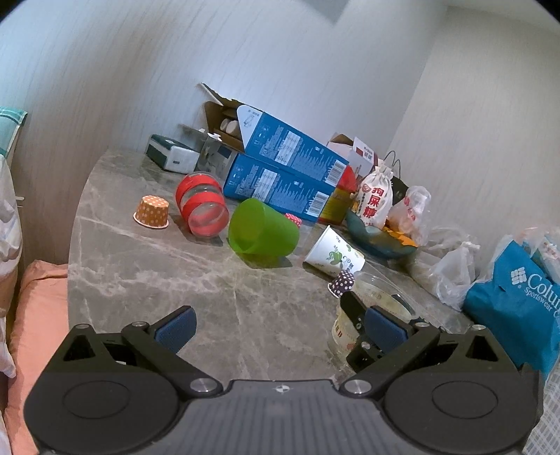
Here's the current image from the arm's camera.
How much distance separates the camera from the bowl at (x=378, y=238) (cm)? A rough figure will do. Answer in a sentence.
From where the picture was taken, the bowl at (x=378, y=238) is about 65 centimetres away.
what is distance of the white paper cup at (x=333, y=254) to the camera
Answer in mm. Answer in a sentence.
In camera coordinates, the white paper cup at (x=333, y=254) has a depth of 377 millimetres.
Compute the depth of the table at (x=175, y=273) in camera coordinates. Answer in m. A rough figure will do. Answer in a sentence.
From the viewpoint of this photo, the table at (x=175, y=273) is 0.24 metres away.
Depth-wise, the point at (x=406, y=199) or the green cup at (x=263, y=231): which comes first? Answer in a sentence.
Depth-wise, of the point at (x=406, y=199) and the green cup at (x=263, y=231), the nearer is the green cup at (x=263, y=231).
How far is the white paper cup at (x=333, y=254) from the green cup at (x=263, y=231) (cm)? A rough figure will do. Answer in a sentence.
In the real scene, the white paper cup at (x=333, y=254) and the green cup at (x=263, y=231) are separated by 12 centimetres, point to point.
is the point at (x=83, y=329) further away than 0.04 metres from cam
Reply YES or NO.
YES
